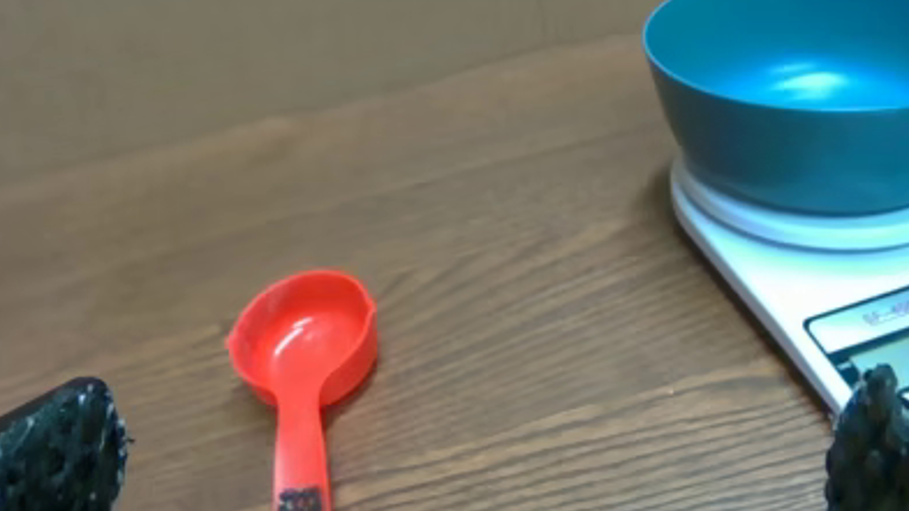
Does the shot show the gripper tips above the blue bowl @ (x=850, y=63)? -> no
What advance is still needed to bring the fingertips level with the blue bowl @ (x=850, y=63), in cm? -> 31.0 centimetres
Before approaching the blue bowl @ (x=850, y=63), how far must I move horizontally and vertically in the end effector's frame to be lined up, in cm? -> 19.1 centimetres to the right, then 5.9 centimetres down
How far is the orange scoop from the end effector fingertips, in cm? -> 27.2 centimetres
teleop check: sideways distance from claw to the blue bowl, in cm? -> 19.1 centimetres to the right
